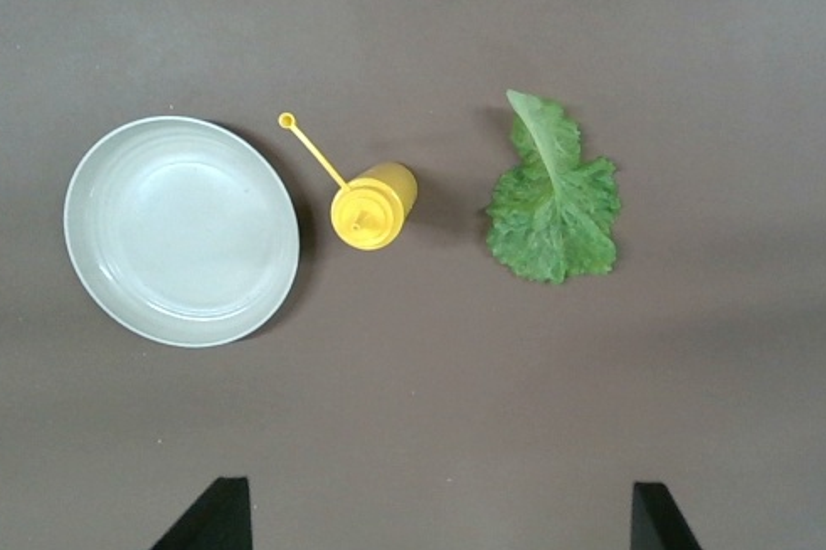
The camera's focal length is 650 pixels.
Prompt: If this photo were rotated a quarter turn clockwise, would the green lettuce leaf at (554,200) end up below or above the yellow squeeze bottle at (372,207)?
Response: below

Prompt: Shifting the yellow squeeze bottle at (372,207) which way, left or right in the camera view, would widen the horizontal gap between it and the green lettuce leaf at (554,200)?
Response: left

